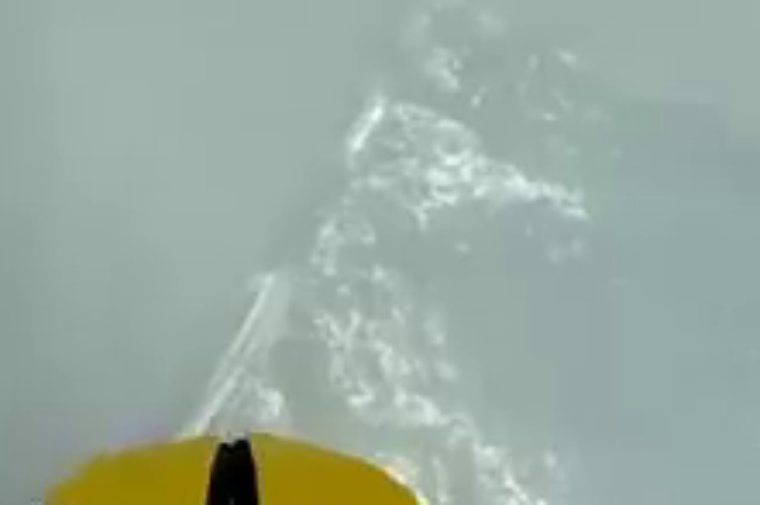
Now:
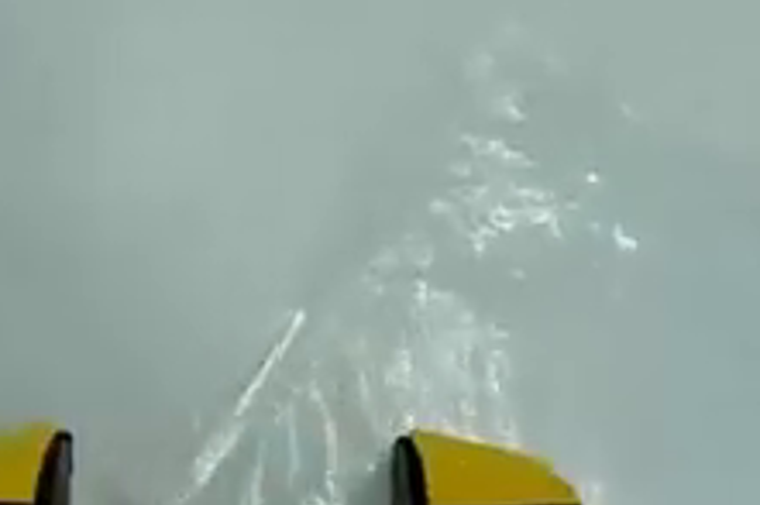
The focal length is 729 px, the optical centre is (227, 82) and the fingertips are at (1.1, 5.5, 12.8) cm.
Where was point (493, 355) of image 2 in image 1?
[441, 331]
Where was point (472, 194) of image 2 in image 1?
[410, 167]
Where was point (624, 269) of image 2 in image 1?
[577, 232]
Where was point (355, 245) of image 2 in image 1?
[303, 228]
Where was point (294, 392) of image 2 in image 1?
[247, 382]
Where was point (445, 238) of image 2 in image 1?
[386, 214]
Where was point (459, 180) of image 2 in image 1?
[395, 154]
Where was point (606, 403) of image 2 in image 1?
[565, 368]
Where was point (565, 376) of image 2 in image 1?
[521, 342]
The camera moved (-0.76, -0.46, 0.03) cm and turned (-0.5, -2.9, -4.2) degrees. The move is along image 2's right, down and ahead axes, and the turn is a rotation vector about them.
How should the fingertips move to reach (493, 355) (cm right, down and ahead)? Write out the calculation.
Match in image 1: (441, 331)
Lens distortion: too large to triangulate
Depth by eye: about 14.3 cm
Right of the camera: about 5.8 cm
Down from the camera: about 5.9 cm
From the fingertips = (right, down, depth) - fingertips = (5.8, 5.9, 14.3) - (1.1, 5.5, 12.8) = (4.7, 0.4, 1.5) cm
Is that point where the fingertips would close? no
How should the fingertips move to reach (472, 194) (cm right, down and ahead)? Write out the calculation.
Match in image 1: (410, 167)
Lens distortion: too large to triangulate
Depth by eye: about 17.8 cm
Right of the camera: about 6.3 cm
Down from the camera: about 2.9 cm
From the fingertips = (right, down, depth) - fingertips = (6.3, 2.9, 17.8) - (1.1, 5.5, 12.8) = (5.2, -2.6, 5.0) cm
Is that point where the fingertips would close? no
